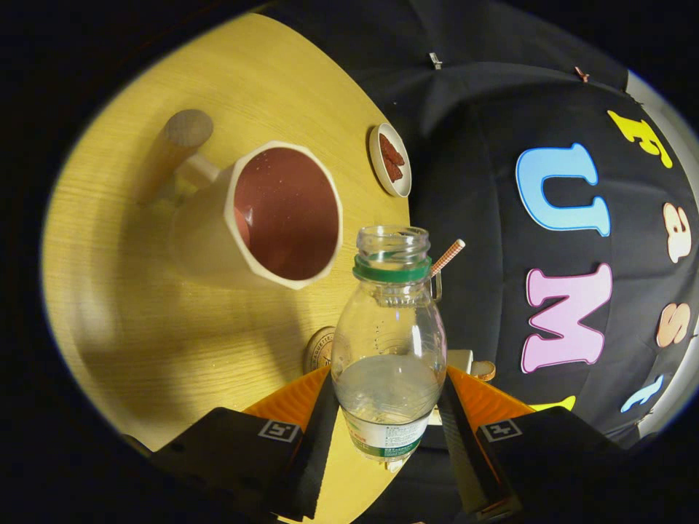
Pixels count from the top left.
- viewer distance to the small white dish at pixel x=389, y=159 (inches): 20
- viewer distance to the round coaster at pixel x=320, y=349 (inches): 10
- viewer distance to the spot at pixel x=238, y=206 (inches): 7
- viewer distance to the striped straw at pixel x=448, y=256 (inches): 12
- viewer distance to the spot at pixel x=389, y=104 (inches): 29
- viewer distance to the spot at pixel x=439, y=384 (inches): 4
